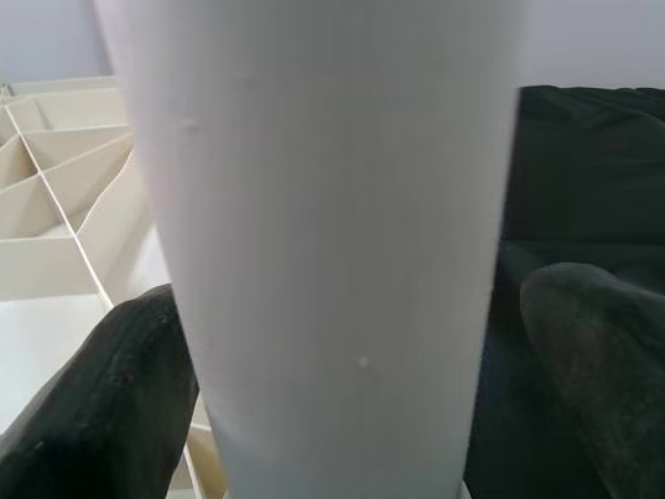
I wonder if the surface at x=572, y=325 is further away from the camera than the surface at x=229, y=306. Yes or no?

Yes.

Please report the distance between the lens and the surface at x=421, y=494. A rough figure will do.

Somewhere near 73 mm.

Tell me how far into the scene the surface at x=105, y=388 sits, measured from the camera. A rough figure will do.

The camera is 62 mm from the surface at x=105, y=388.

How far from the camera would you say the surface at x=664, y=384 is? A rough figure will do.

That's 63 mm.

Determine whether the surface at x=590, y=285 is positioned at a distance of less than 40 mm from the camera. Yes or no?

No.

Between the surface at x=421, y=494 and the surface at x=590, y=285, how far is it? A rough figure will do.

Close to 43 mm.

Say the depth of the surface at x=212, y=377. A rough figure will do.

Maybe 66 mm.

